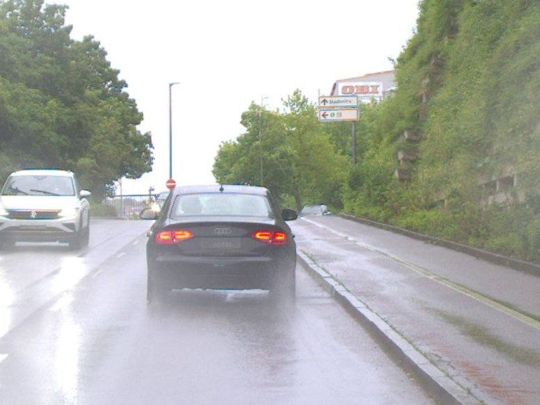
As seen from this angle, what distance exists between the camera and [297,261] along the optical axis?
88.2ft

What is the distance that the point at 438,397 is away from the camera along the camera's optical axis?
1586 cm

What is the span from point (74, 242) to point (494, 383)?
109 ft

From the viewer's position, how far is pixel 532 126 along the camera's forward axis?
4384 centimetres

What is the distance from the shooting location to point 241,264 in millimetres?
26854

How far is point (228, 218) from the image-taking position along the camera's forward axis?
27016mm

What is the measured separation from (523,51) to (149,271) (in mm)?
22341

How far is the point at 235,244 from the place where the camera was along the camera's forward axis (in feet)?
88.4

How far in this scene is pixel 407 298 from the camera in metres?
25.8

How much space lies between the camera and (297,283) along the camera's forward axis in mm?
26970

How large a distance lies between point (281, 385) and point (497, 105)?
80.5ft

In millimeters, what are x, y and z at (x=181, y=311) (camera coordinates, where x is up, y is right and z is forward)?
(-1220, -1003, 26873)

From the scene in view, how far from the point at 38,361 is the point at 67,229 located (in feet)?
98.1

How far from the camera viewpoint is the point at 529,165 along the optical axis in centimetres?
4574

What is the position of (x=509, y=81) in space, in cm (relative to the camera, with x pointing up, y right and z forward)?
(249, 494, 4934)

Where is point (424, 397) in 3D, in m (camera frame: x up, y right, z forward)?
(-1.33, 1.06, 16.36)

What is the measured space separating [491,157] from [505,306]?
82.6ft
